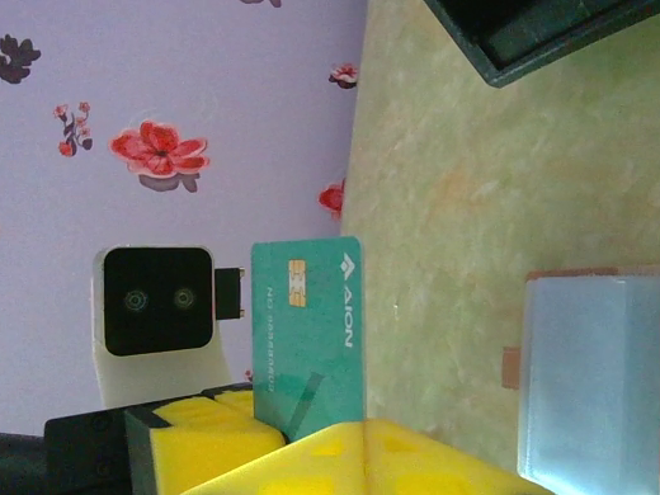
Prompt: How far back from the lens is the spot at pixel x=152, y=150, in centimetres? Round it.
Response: 64

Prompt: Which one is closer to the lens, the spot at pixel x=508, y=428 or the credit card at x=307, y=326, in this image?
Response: credit card at x=307, y=326

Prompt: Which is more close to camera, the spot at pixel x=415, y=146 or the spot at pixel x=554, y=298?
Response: spot at pixel x=554, y=298

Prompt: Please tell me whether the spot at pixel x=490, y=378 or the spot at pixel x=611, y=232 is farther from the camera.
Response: spot at pixel x=490, y=378

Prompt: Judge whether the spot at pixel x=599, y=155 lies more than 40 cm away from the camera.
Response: nope

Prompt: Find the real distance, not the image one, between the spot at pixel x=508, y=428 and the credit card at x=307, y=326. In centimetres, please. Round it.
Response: 20

